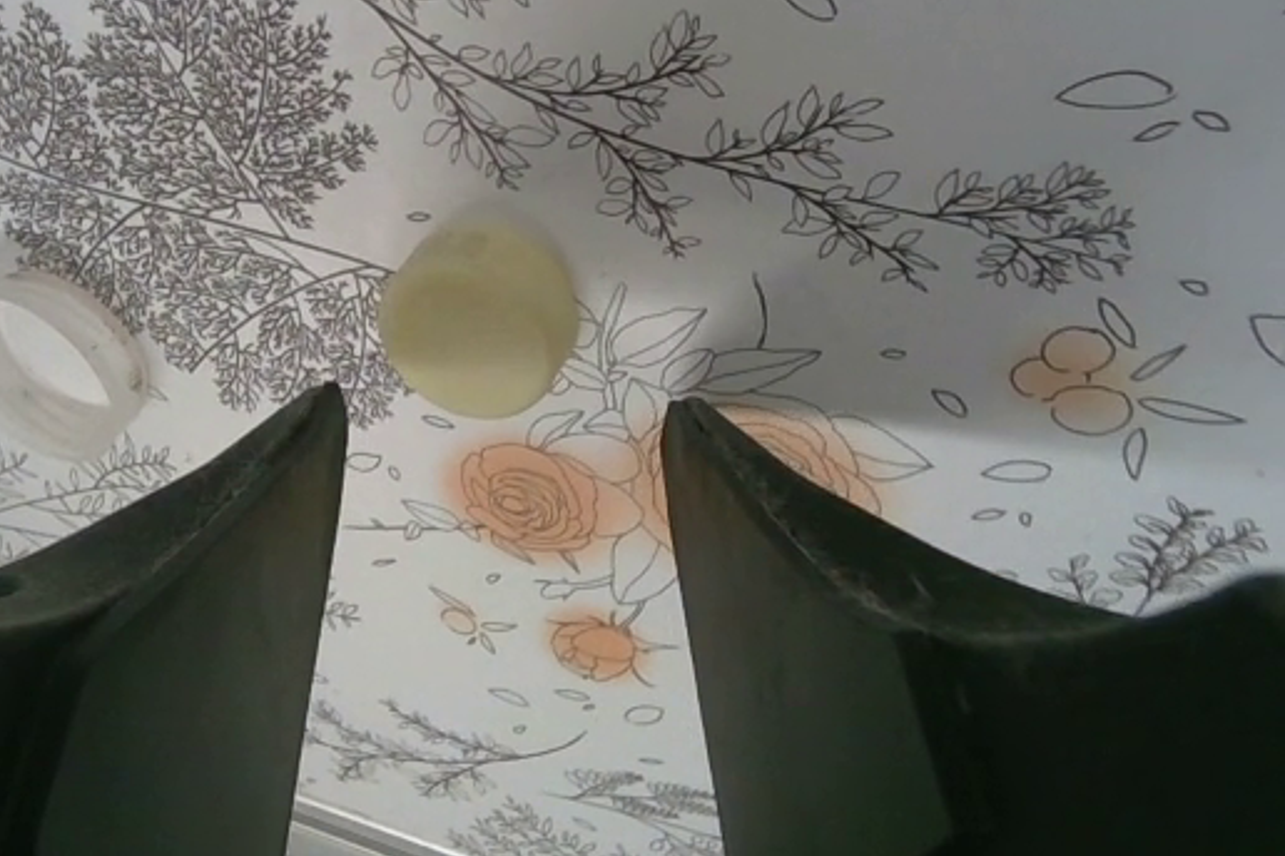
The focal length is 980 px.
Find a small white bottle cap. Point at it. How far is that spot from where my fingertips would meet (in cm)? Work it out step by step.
Where the fingertips would meet: at (501, 411), depth ≈ 14.9 cm
Small white bottle cap: at (476, 307), depth ≈ 14.4 cm
Forward = object depth − fingertip depth = 14.4 − 14.9 = -0.5 cm
Right of the fingertips ≈ -0.4 cm
Down from the fingertips ≈ -1.6 cm
Straight-line distance = √(forward² + right² + down²) = √((-0.5)² + (-0.4)² + (-1.6)²) = 1.7 cm
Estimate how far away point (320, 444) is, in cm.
12.8
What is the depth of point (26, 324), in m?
0.190
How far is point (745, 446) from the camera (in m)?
0.117
